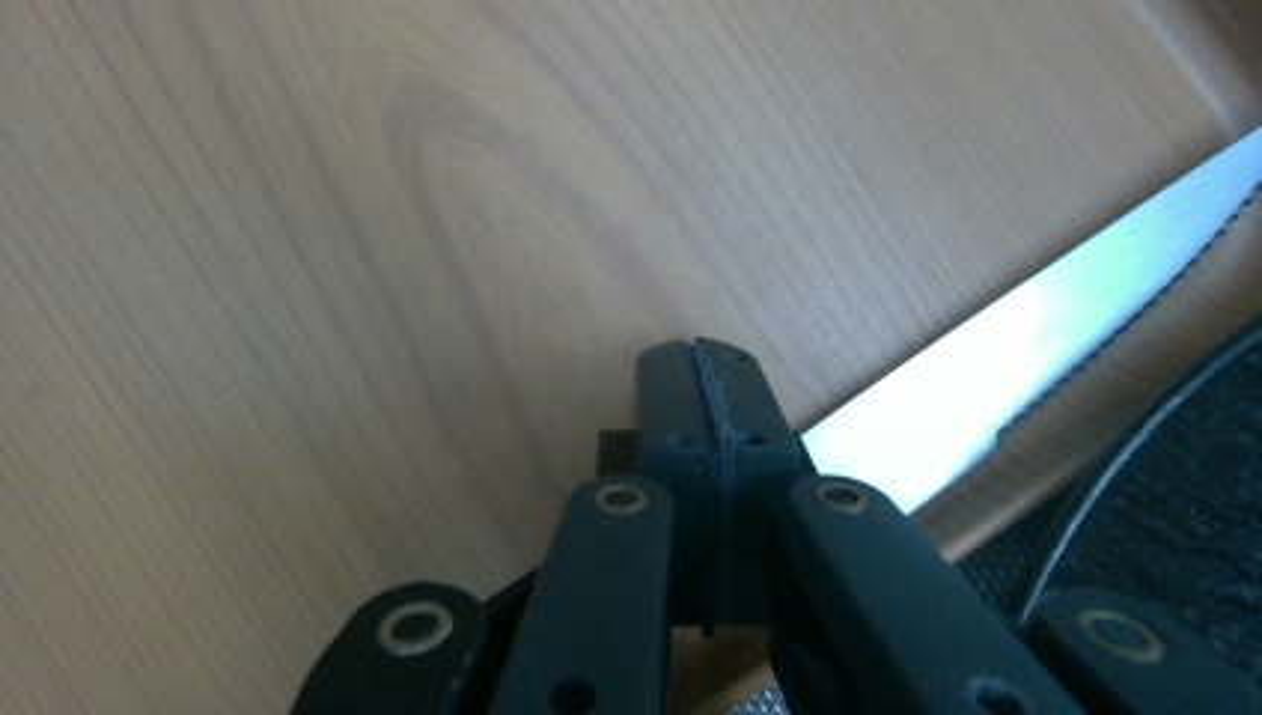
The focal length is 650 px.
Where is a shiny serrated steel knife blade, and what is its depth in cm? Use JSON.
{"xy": [971, 382], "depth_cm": 10.8}
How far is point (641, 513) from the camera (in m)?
0.068
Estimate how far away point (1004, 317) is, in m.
0.108
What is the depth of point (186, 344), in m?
0.119
